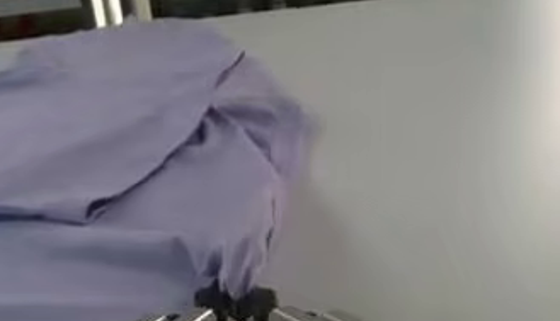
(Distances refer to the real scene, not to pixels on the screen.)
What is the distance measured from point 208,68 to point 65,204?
18.4 centimetres

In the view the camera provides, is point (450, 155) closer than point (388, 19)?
Yes

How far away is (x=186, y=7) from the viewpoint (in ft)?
4.004

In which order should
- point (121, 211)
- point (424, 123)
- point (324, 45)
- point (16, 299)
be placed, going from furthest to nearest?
point (324, 45), point (424, 123), point (121, 211), point (16, 299)

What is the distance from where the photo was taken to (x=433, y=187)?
0.974 feet

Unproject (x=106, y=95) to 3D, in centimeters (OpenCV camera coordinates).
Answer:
(-12.8, -4.7, 40.6)

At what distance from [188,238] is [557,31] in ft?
1.172

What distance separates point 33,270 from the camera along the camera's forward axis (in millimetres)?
251

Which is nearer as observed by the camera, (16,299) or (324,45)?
(16,299)

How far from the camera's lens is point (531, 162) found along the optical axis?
1.028 ft

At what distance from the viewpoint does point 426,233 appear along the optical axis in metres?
0.267

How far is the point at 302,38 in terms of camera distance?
1.593 feet

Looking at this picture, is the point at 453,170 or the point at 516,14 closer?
the point at 453,170

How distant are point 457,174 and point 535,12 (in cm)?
26.5

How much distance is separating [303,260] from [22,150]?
0.198m

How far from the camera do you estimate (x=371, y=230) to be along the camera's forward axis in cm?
27.1

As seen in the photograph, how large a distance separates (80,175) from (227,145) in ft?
0.283

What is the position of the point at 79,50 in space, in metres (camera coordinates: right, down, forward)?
(-0.179, -0.098, 0.489)

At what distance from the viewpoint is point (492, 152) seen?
0.323m

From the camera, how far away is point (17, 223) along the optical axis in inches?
10.93

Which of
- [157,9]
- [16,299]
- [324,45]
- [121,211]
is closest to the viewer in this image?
[16,299]

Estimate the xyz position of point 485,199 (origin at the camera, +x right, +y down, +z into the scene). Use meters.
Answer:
(0.100, 0.019, 0.287)

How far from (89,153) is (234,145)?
87 mm
